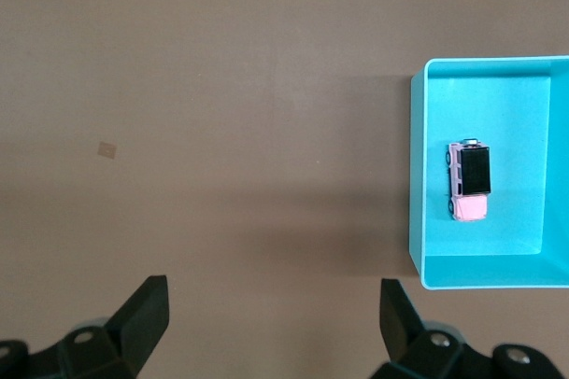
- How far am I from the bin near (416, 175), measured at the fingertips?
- 41.8 cm from the fingertips.
